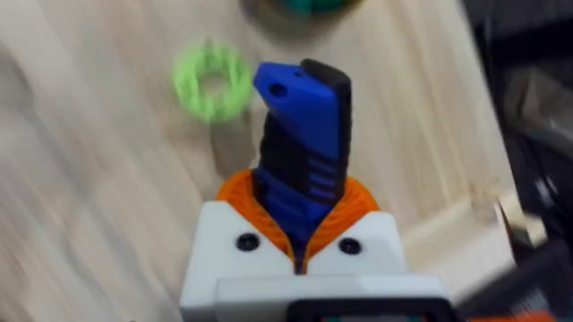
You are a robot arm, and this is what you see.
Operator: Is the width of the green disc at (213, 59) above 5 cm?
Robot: yes
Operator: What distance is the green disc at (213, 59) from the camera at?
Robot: approx. 36.8 cm
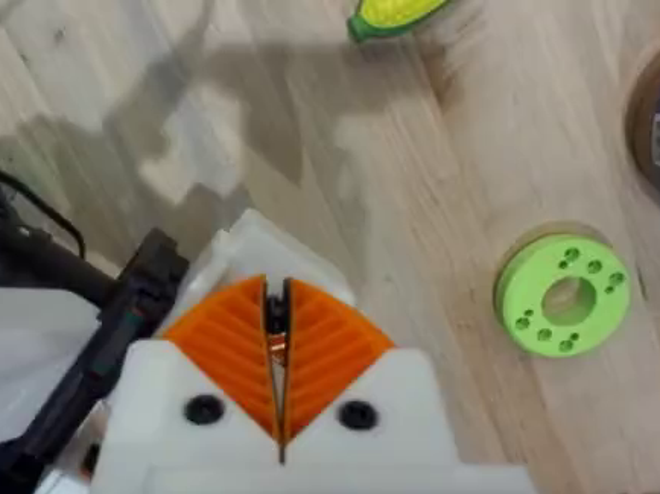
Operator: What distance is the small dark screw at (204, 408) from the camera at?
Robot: approx. 14.5 cm
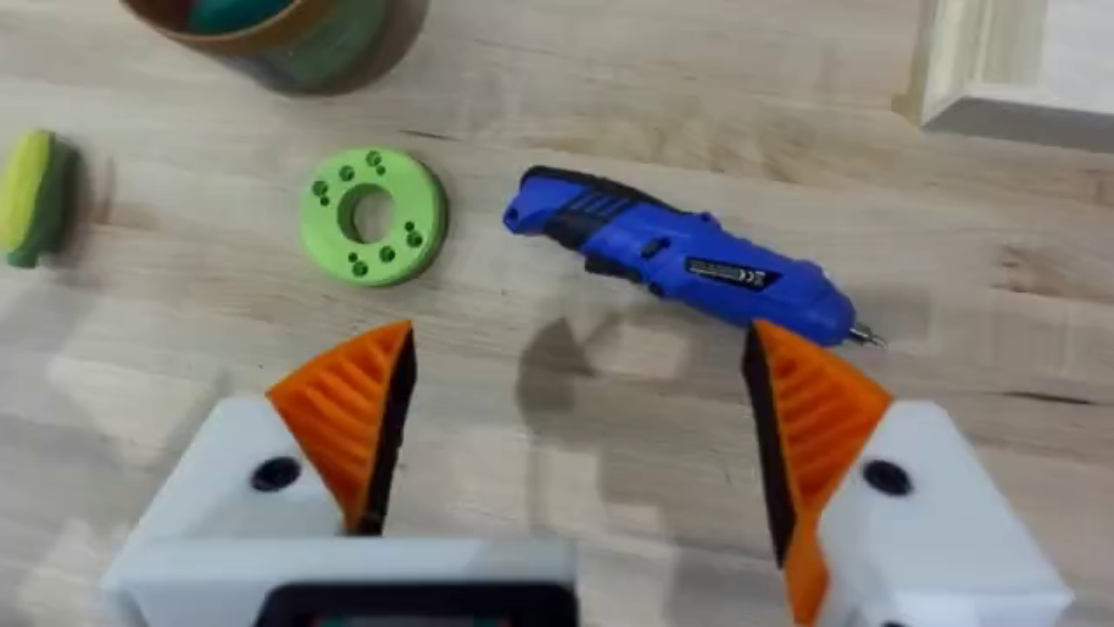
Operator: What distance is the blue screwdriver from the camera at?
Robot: approx. 31.9 cm
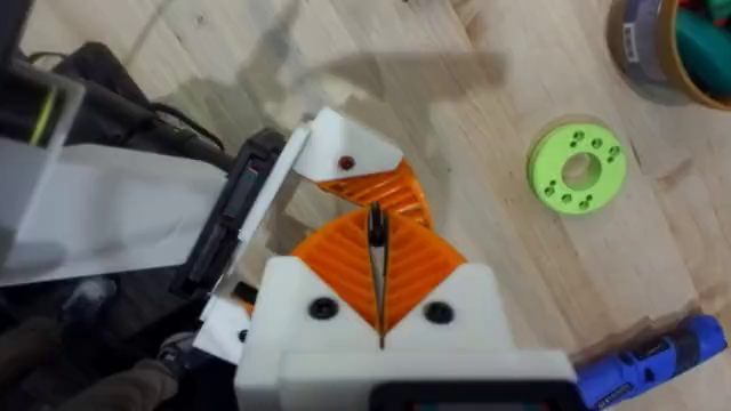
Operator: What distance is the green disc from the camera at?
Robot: approx. 41.2 cm
